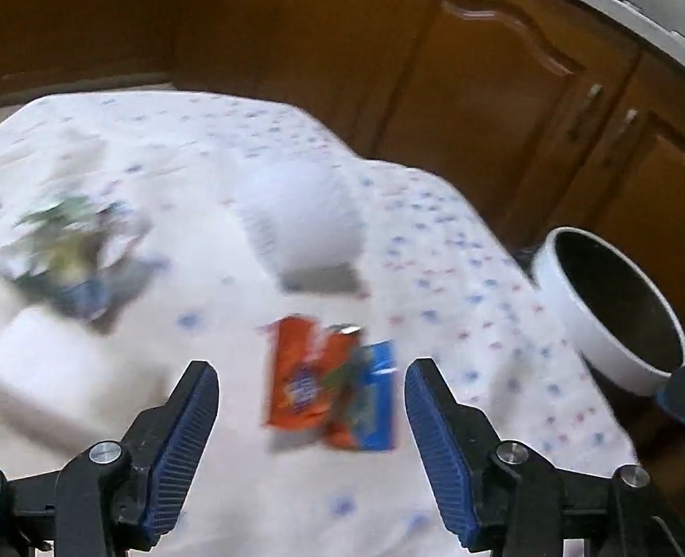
Query: farther from camera: the point at (103,157) or the point at (37,425)? Answer in JSON.
Result: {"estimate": "point at (103,157)"}
Query: What is the depth value of the point at (171,280)? [cm] Answer in JSON.
Result: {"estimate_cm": 24.3}
Query: Distance between the point at (337,133) and the point at (171,280) please
[cm] Answer in JSON.
Result: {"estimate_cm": 80.8}
Query: dist the point at (586,301) to the point at (37,425)? [cm] Answer in JSON.
Result: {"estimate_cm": 53.1}
